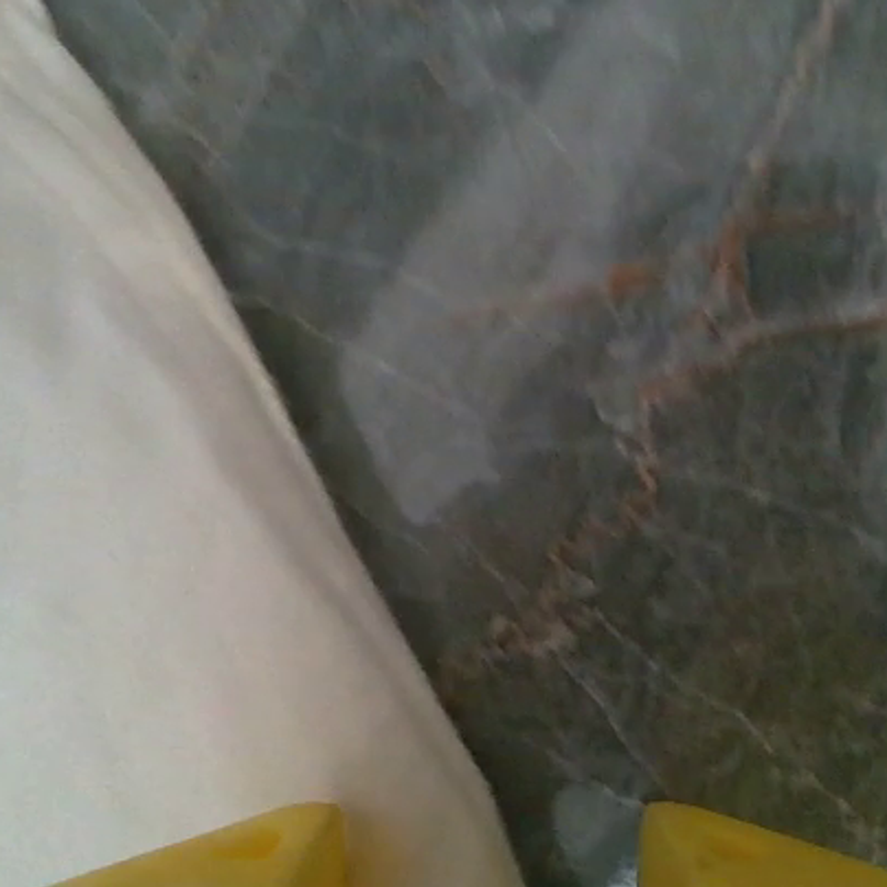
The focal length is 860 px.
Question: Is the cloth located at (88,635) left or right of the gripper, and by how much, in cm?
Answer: The left-right offset of the cloth with respect to the end effector is 5.2 centimeters left.

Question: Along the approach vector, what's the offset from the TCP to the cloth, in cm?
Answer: In the gripper's forward direction, the gap from the tips to the cloth measures 2.3 centimeters.

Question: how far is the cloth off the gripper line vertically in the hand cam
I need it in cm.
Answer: In the gripper's frame, the cloth sits relative to its pointing line, up or down, at 1.1 centimeters up.

